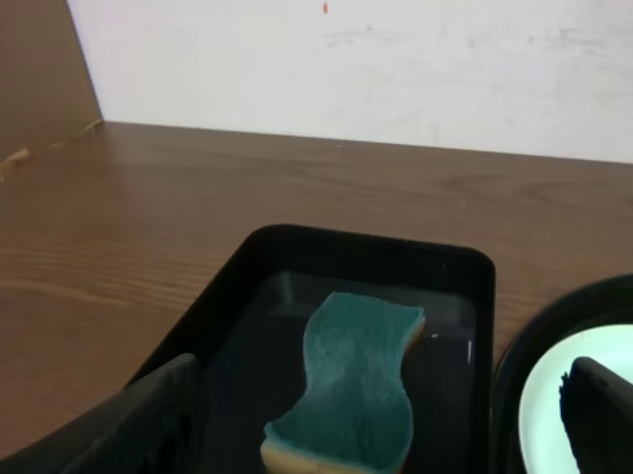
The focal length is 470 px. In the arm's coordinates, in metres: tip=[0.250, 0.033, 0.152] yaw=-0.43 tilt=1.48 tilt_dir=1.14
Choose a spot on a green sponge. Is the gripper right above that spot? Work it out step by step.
Green sponge: pixel (345, 430)
Going straight down, the gripper lands: below the image
Offset right in the image ≈ -0.016 m
Offset up in the image ≈ 0.081 m
Image right, in the arm's axes = (cos(yaw), sin(yaw)) = (cos(-0.43), sin(-0.43)) = (0.909, -0.417)
Image up, in the arm's axes = (-sin(yaw), cos(yaw)) = (0.417, 0.909)
Move = offset right × image right + offset up × image up = -0.016 × (0.909, -0.417) + 0.081 × (0.417, 0.909) = (0.019, 0.080) m
New position = tip + move = (0.250, 0.033) + (0.019, 0.080) = (0.269, 0.113) m
Length of the move = √(0.019² + 0.080²) = 0.082 m
Lined up (within 0.02 m)? 0.082 ≥ 0.02, so no
